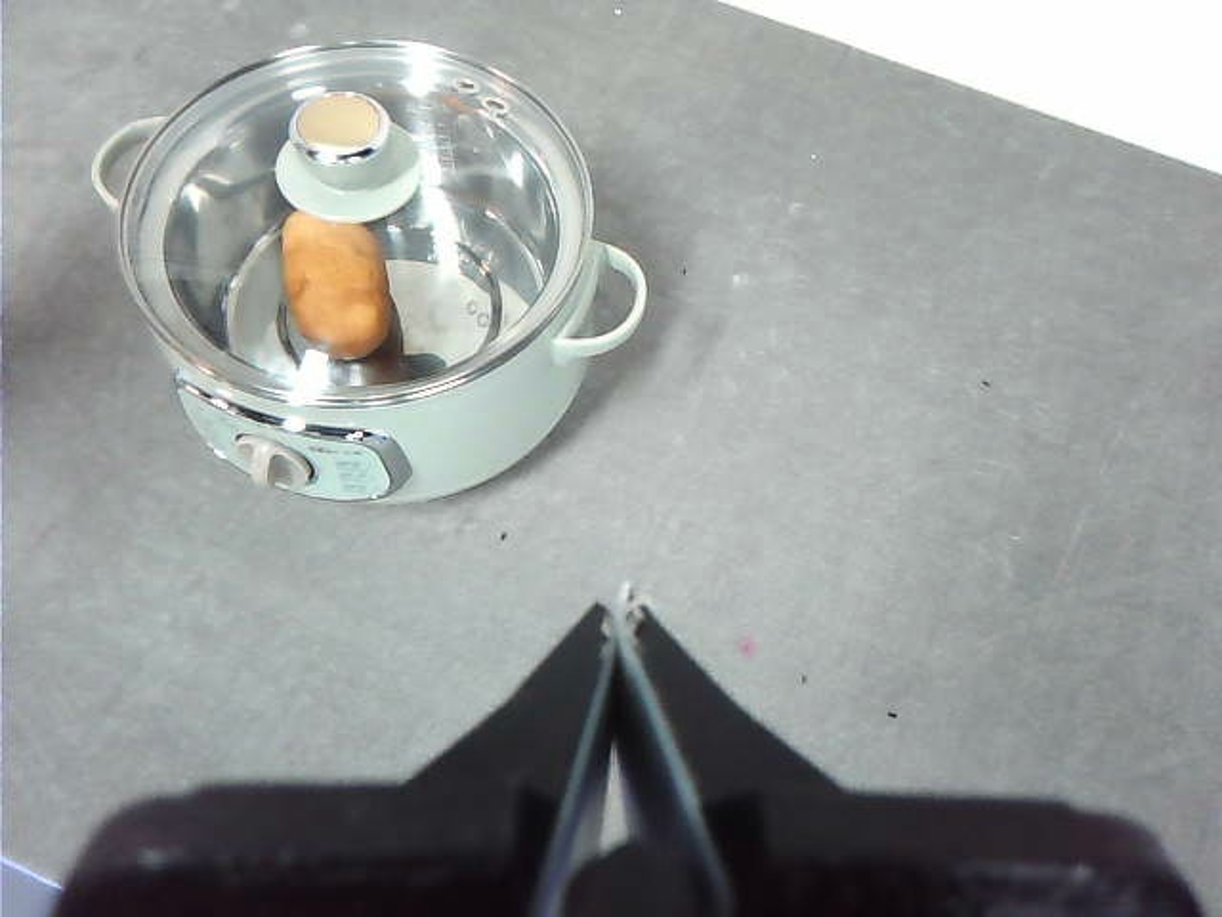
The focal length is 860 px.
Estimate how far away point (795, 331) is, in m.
0.609
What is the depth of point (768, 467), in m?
0.561
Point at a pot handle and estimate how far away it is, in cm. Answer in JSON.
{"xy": [104, 157], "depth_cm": 45.7}
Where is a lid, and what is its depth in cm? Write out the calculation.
Position in the image: (405, 138)
Edges: (121, 223), (590, 223)
Span in the image = 590 − 121 = 469 px
Actual span ≈ 22.6 cm
Depth = focal length × actual span / span in the image = 860 × 22.6 / 469 = 41.4 cm
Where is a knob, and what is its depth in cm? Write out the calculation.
Position in the image: (273, 467)
Edges: (239, 456), (312, 471)
Span in the image = √((312 − 239)² + (471 − 456)²) = 75 px
Actual span ≈ 3.8 cm
Depth = focal length × actual span / span in the image = 860 × 3.8 / 75 = 43.6 cm
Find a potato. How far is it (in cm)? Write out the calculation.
Position in the image: (337, 285)
Edges: (337, 224), (337, 358)
Span in the image = 358 − 224 = 134 px
Actual span ≈ 7.3 cm
Depth = focal length × actual span / span in the image = 860 × 7.3 / 134 = 46.9 cm
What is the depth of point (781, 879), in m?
0.053
